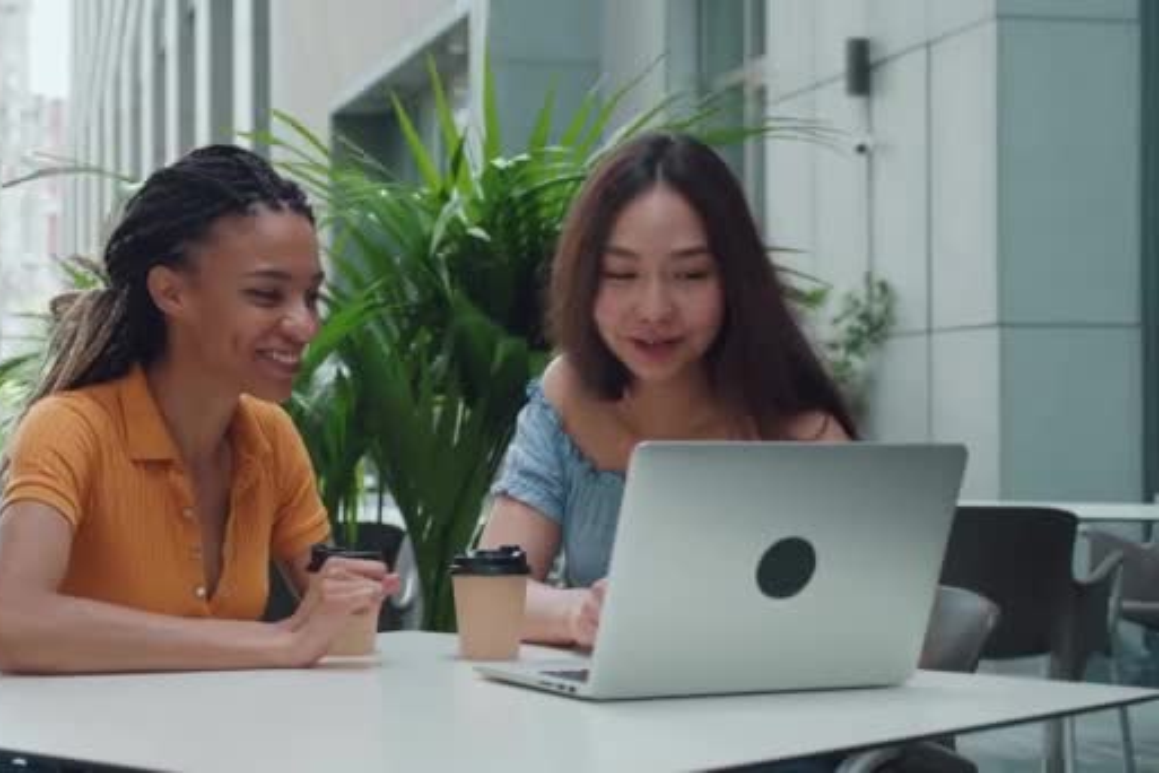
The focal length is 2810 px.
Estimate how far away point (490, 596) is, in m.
2.918
